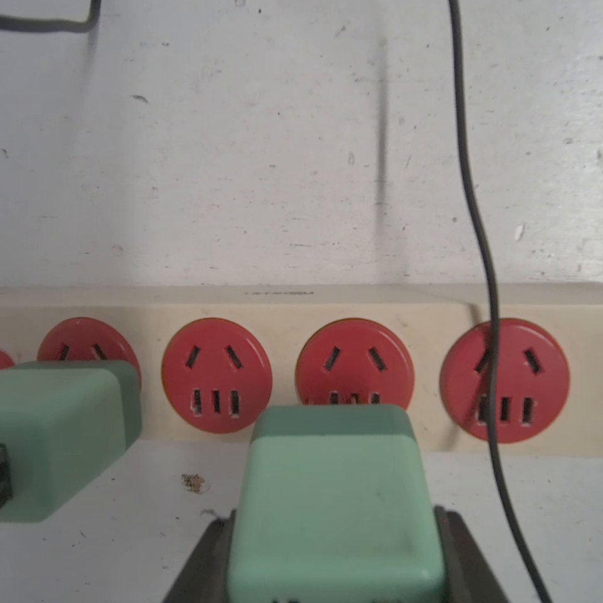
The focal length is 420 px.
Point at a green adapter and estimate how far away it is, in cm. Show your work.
Location: (334, 553)
Endpoints: (234, 524), (435, 524)
Span in the image = 435 - 234 = 201 px
Actual span ~ 3.7 cm
Distance = focal length * actual span / span in the image = 420 * 3.7 / 201 = 7.7 cm
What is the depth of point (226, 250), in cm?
16.1
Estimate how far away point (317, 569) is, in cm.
7.0
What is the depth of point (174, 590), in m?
0.069
